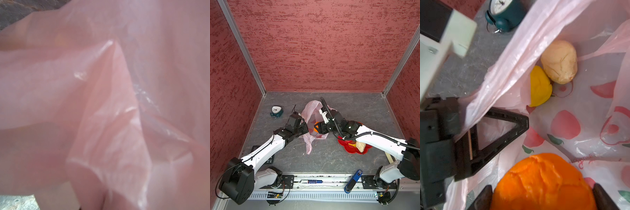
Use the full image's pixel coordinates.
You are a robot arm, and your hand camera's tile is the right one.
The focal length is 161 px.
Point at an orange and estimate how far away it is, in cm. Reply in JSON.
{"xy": [543, 200], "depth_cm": 8.1}
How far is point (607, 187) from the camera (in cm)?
24.0
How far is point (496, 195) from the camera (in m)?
0.092
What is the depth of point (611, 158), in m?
0.252
